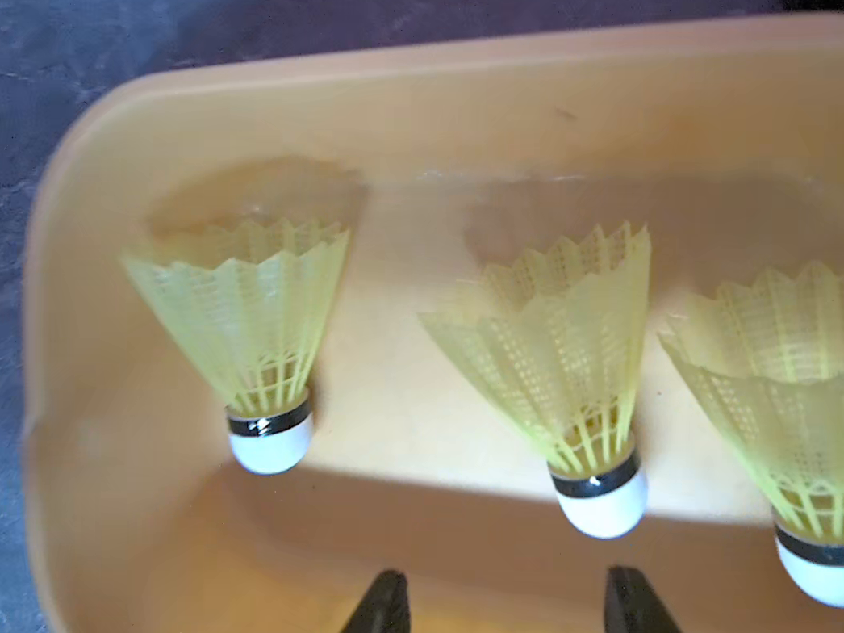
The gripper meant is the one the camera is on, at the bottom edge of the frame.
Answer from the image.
The box @ [495, 73] is the target. How far do I shift sideways and vertically to align in cm?
Left: 0.3 centimeters, up: 7.5 centimeters.
What is the projected distance from the fingertips to the box @ [495, 73] along the approach direction in cm?
6.4 centimeters.
